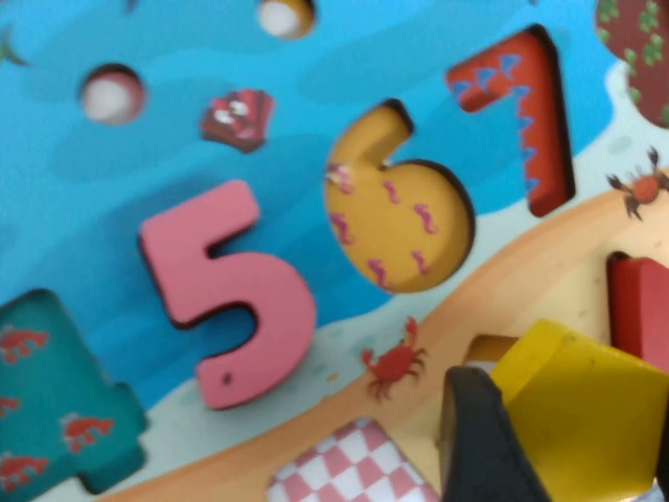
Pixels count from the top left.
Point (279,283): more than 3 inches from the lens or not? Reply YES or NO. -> YES
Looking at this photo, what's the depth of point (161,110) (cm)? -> I'd say 12.2 centimeters.
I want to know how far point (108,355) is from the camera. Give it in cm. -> 11.3 centimeters, roughly.
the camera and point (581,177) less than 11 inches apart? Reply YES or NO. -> YES
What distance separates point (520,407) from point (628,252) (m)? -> I'd say 0.051 meters.
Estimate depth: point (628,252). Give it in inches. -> Close to 5.5 inches.
